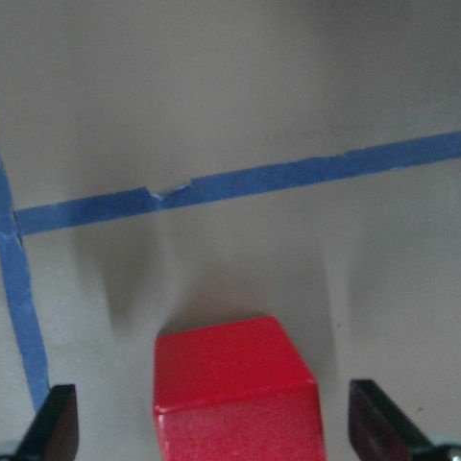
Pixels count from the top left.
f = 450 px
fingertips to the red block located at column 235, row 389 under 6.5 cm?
Yes
